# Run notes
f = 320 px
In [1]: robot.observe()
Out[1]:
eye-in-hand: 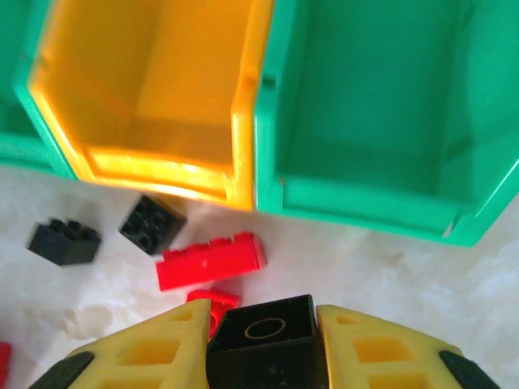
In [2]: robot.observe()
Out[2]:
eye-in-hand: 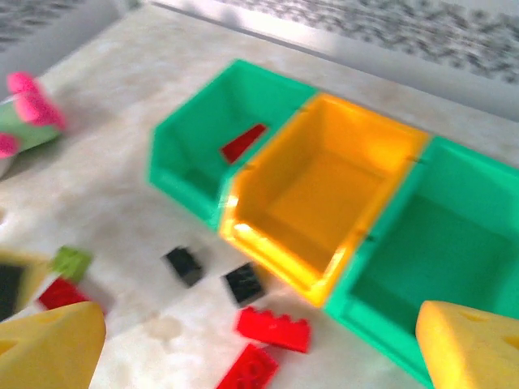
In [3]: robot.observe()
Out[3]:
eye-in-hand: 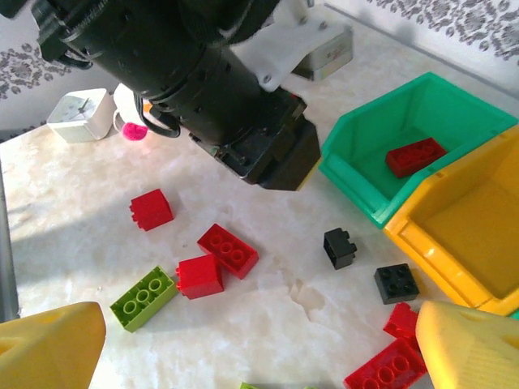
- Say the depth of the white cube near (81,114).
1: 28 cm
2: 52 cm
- 2: 52 cm
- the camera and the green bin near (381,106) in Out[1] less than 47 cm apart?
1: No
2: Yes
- 2: Yes
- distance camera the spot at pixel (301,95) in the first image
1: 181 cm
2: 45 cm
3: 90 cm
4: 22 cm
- 4: 22 cm
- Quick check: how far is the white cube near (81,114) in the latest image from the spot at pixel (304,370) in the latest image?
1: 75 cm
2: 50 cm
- 2: 50 cm
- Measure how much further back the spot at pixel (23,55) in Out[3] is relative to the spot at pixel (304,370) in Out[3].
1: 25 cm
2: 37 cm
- 1: 25 cm
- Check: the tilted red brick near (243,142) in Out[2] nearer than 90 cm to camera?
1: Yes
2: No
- 1: Yes
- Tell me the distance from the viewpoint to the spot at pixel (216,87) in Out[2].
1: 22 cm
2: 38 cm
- 2: 38 cm
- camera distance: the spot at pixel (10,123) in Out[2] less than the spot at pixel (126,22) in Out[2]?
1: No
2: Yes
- 2: Yes
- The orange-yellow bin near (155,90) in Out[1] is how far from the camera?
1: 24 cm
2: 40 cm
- 1: 24 cm
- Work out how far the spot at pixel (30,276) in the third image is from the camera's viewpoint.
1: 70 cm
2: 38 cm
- 2: 38 cm
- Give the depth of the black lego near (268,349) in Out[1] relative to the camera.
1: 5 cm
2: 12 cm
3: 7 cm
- 3: 7 cm
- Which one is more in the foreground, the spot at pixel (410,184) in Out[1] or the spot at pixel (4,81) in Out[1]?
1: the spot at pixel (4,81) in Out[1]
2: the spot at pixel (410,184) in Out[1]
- 2: the spot at pixel (410,184) in Out[1]
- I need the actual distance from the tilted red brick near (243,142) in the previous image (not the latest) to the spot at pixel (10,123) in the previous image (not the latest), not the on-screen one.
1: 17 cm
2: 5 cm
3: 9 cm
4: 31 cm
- 4: 31 cm
